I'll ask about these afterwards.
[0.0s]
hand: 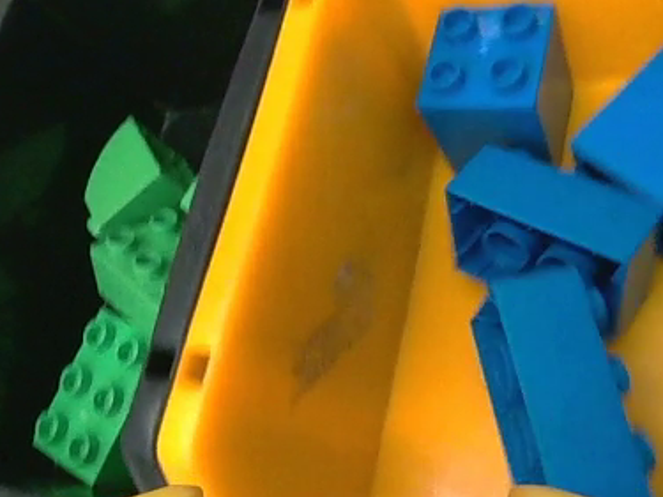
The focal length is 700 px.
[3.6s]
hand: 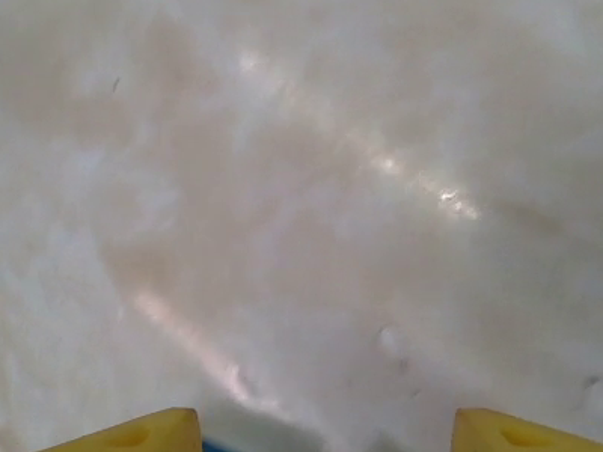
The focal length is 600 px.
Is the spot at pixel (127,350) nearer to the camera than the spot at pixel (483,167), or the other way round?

The spot at pixel (483,167)

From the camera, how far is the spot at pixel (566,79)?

0.139m

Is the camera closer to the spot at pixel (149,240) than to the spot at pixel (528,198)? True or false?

False

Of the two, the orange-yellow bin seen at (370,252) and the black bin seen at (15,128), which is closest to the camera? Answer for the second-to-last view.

The orange-yellow bin

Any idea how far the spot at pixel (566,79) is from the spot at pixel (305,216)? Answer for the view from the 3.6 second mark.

0.074m

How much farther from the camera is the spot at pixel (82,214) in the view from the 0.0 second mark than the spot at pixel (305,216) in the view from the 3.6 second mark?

0.086m

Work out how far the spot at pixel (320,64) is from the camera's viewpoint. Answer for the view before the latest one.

0.160m

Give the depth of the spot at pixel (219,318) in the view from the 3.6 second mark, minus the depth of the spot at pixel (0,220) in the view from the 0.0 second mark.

-0.052m

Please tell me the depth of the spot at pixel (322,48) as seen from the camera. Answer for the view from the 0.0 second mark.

0.161m

